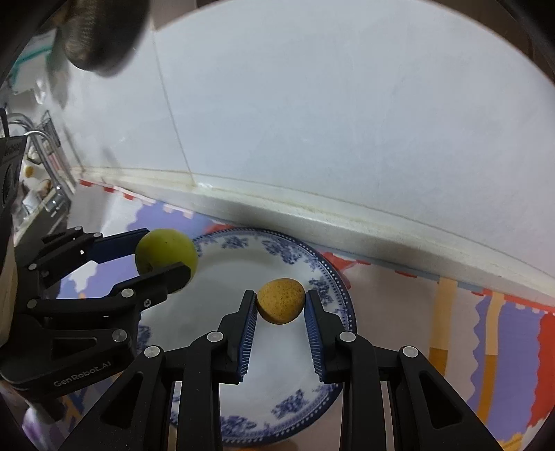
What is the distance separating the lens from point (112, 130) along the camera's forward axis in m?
0.23

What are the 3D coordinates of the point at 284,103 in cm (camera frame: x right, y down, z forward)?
(0.3, -10.4, 14.0)

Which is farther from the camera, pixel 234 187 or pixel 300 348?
pixel 234 187

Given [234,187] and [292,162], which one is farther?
[234,187]

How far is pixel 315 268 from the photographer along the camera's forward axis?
20.4 cm

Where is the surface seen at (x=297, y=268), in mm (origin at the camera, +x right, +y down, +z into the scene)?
(16, 29, 209)

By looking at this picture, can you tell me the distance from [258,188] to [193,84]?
0.13 metres

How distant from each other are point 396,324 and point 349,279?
6.5 cm

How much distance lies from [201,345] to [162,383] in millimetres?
21

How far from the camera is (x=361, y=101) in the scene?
0.12 m

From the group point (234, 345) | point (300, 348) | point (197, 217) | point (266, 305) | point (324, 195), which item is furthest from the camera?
point (197, 217)

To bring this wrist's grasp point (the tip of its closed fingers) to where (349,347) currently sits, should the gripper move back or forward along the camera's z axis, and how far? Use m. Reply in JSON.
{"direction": "back", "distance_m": 0.063}

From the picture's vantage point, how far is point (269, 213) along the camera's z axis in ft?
0.73

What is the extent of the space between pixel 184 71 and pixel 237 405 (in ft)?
0.96

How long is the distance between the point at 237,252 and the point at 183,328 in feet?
0.33

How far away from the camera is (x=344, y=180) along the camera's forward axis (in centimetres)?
17.4

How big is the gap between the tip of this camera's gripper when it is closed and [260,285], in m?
0.08

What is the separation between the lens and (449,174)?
4.85 inches

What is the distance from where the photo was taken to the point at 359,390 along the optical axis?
1.77 inches

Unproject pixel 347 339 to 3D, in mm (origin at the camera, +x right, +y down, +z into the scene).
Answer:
(24, 37, 70)

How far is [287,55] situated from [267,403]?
0.26 meters

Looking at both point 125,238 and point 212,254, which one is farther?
point 212,254

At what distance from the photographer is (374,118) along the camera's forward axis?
123mm

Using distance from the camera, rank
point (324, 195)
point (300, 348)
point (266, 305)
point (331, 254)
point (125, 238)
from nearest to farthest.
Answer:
1. point (266, 305)
2. point (125, 238)
3. point (300, 348)
4. point (324, 195)
5. point (331, 254)

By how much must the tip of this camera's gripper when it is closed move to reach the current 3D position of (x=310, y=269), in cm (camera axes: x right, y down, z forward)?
(2.8, -0.6, 7.5)

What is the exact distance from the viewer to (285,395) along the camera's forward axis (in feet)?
0.44

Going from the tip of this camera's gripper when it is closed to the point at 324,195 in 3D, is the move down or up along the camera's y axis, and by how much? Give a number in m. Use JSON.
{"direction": "up", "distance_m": 0.077}
